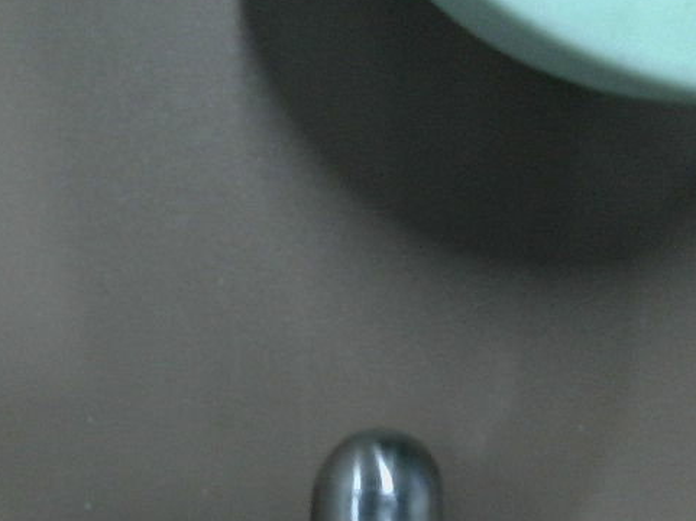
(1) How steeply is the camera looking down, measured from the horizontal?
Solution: ~86 deg
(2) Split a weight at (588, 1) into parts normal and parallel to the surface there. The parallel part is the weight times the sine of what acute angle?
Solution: ~33 deg
